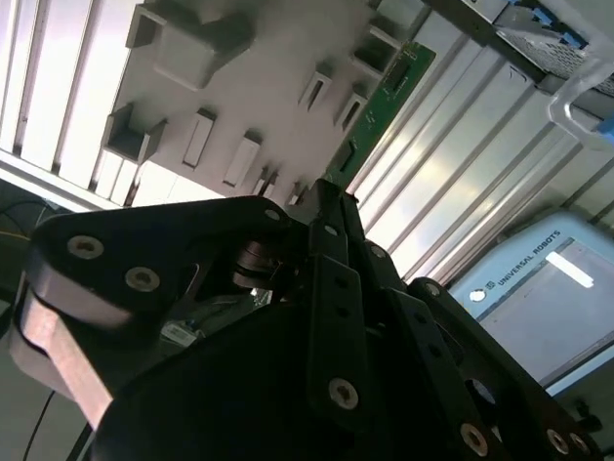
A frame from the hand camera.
camera to pixel <298, 377> distance pls
7.2 cm

Do you think pixel <178, 71> or pixel <168, 221> is closer to the camera?
pixel <168, 221>

I'd like to know how much farther pixel <36, 198> is than pixel <180, 179> from where the camera is.
93.6 cm

distance camera pixel <38, 287>
7.0 cm

For this image, determine the depth of pixel <431, 407>.
7.1 cm

